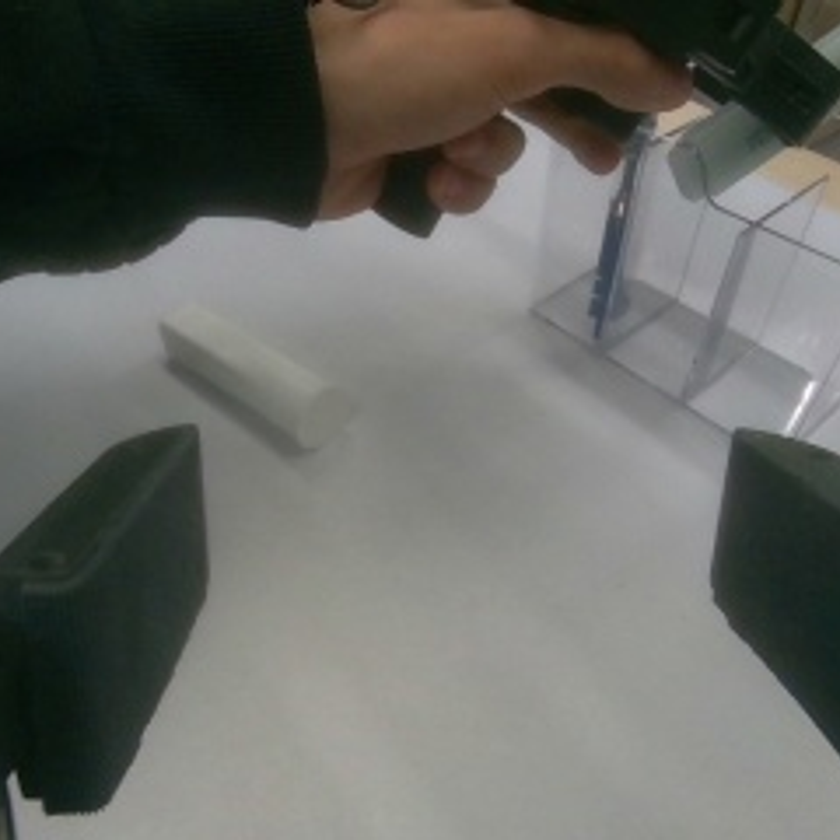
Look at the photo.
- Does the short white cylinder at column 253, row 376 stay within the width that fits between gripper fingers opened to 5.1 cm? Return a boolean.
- true
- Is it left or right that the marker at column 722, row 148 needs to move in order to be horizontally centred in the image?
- left
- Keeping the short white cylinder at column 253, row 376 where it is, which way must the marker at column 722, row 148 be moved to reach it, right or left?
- left
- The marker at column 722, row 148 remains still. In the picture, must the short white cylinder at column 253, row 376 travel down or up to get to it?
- up
